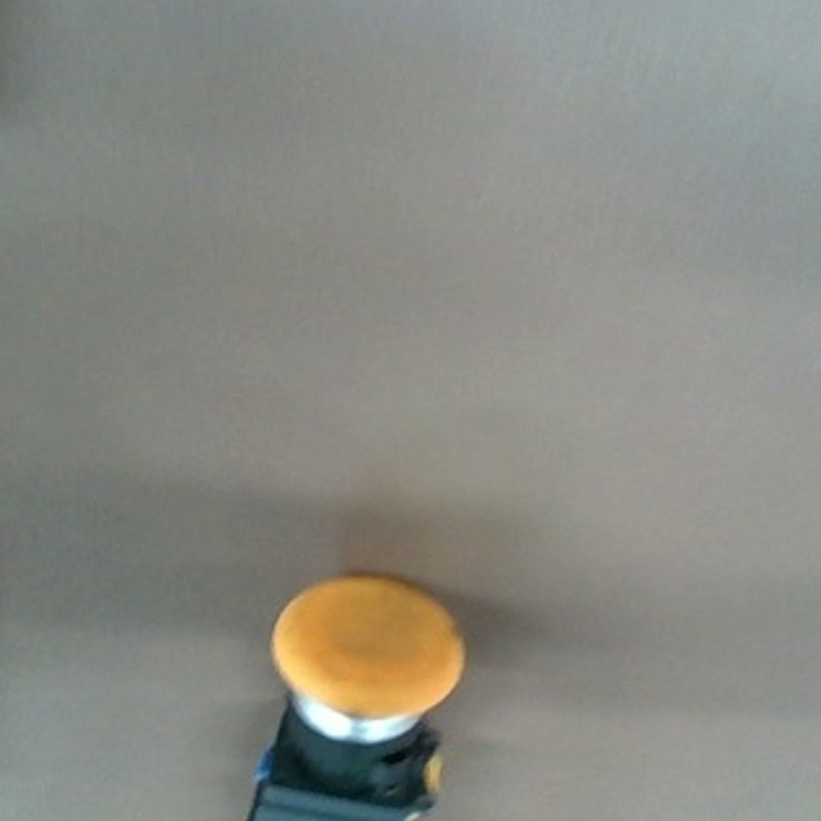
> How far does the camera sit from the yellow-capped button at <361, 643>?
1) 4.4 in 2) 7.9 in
2) 7.9 in
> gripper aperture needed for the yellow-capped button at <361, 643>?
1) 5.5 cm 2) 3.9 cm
2) 3.9 cm
